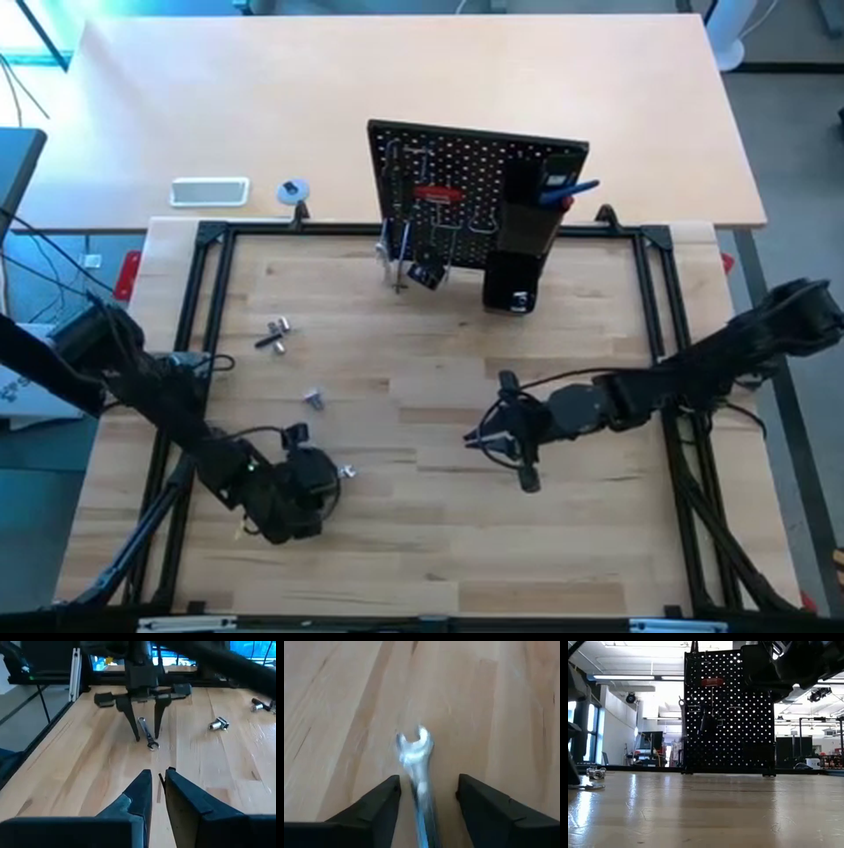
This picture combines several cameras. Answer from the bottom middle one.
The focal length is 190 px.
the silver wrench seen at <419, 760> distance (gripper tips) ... 2.2 cm
